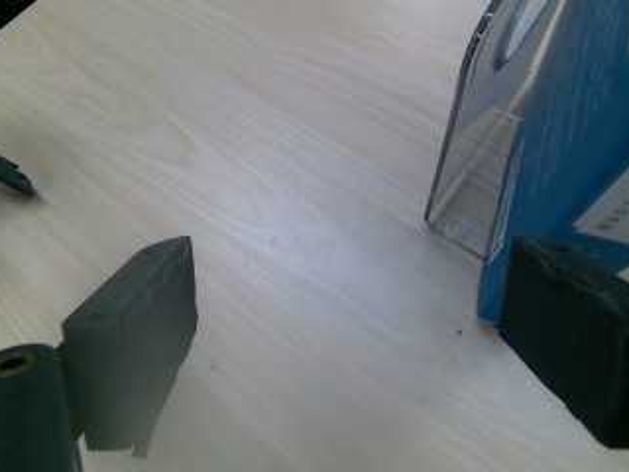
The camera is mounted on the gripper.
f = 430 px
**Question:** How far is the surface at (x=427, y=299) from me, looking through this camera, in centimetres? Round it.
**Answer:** Around 25 cm.

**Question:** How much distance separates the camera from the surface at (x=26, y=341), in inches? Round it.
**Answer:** Around 11 in.

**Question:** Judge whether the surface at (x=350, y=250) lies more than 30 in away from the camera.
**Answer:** No.

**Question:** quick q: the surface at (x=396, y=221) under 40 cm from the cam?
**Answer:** Yes.

